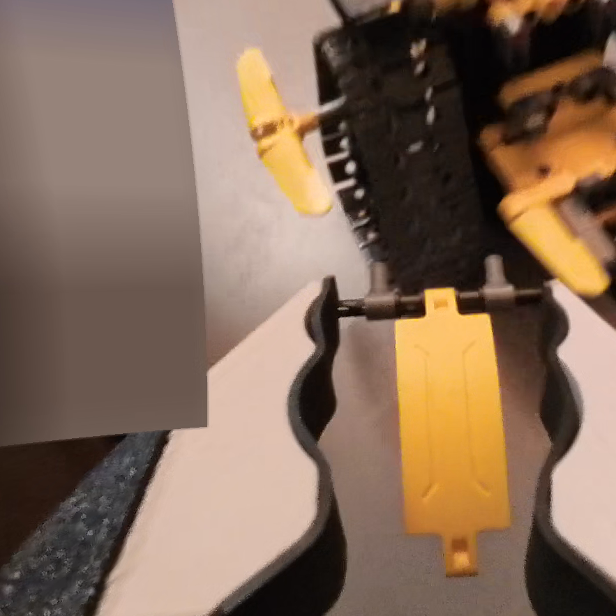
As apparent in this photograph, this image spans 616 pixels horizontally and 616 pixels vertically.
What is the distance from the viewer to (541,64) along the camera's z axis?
7.46 inches

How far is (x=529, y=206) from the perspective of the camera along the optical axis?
17.9 centimetres

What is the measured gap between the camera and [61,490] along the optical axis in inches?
9.41

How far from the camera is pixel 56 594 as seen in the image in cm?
7.2

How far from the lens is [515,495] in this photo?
0.654 ft

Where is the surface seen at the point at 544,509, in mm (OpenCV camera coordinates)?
(32, 27, 68)

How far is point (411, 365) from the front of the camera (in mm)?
132

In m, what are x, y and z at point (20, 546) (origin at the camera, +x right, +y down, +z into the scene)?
(-0.094, 0.084, 0.223)

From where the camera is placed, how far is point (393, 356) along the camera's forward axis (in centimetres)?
24.4

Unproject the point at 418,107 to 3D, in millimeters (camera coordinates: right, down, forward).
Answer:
(39, -66, 187)

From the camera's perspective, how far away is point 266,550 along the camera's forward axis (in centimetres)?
7.1

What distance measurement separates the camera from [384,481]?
0.714 ft
